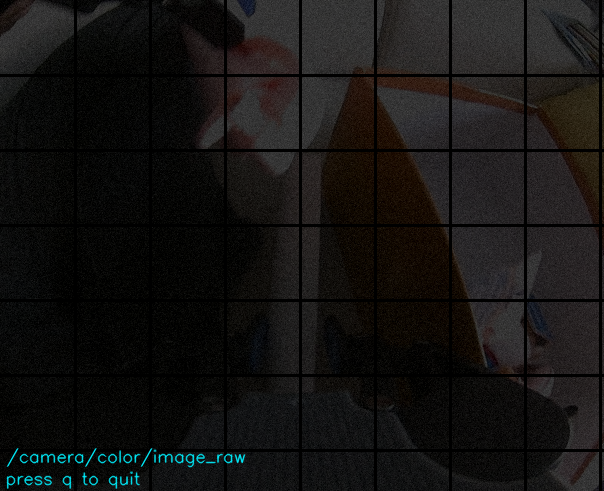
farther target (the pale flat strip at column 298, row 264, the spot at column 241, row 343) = the pale flat strip at column 298, row 264
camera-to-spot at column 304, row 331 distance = 134 millimeters
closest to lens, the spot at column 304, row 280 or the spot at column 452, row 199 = the spot at column 304, row 280
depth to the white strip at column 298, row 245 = 148 millimeters
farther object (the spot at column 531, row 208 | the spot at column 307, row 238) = the spot at column 531, row 208
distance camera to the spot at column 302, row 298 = 139 millimeters
